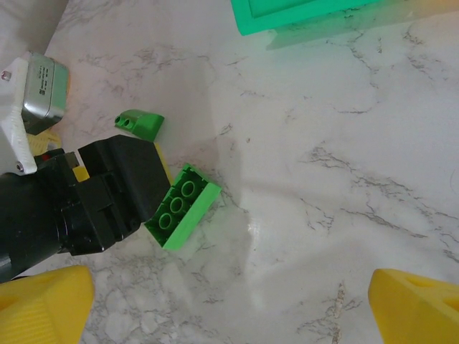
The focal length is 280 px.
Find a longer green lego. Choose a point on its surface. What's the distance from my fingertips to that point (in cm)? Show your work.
Where the fingertips would meet: at (231, 283), depth ≈ 9.3 cm
Longer green lego: at (191, 193), depth ≈ 21.9 cm
Forward = object depth − fingertip depth = 21.9 − 9.3 = 12.6 cm
Right of the fingertips ≈ -3.0 cm
Down from the fingertips ≈ -2.1 cm
Straight-line distance = √(forward² + right² + down²) = √(12.6² + (-3.0)² + (-2.1)²) = 13.1 cm
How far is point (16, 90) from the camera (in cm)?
16.1
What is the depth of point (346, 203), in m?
0.182
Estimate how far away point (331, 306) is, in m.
0.169
